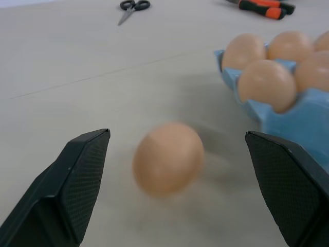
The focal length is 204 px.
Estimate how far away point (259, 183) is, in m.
0.085
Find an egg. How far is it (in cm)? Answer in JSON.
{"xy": [167, 158], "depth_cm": 11.4}
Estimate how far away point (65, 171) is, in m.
0.061
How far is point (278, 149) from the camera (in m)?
0.074
